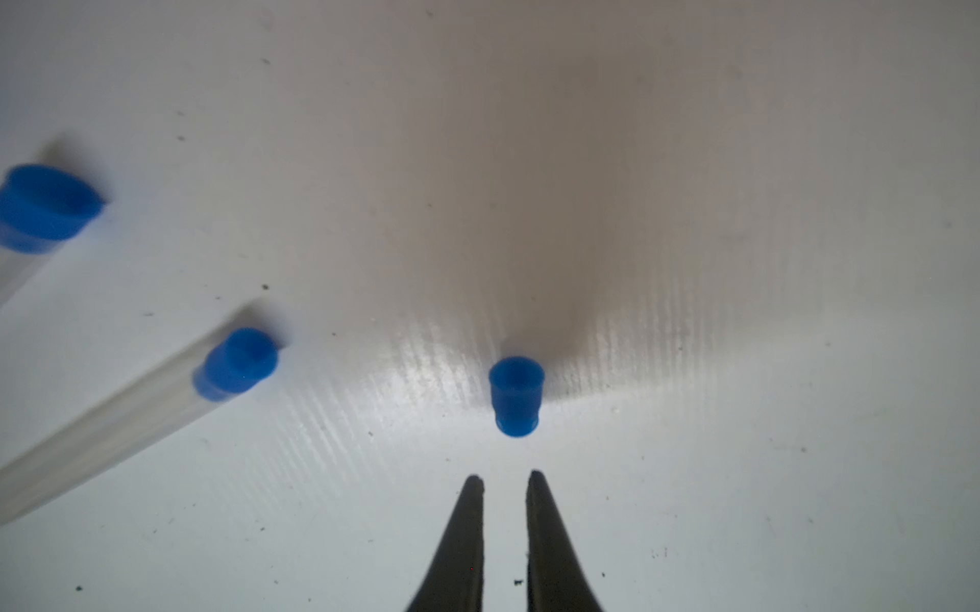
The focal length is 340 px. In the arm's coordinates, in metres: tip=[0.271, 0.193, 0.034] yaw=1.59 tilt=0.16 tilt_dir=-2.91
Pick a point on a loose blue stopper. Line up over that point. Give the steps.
Loose blue stopper: at (516, 394)
Going straight down, the gripper lands at: (502, 438)
Offset right in the image ~ 0.004 m
Offset up in the image ~ 0.018 m
Image right, in the arm's axes = (cos(yaw), sin(yaw)) = (cos(1.59), sin(1.59)) = (-0.019, 1.000)
Image up, in the arm's axes = (-sin(yaw), cos(yaw)) = (-1.000, -0.019)
Move = offset right * image right + offset up * image up = 0.004 * (-0.019, 1.000) + 0.018 * (-1.000, -0.019) = (-0.018, 0.004) m
Target = tip + move = (0.271, 0.193) + (-0.018, 0.004) = (0.253, 0.197) m
Length of the move = sqrt((-0.018)**2 + 0.004**2) = 0.018 m
Lined up already (within 0.02 m)? 0.018 < 0.02, so yes
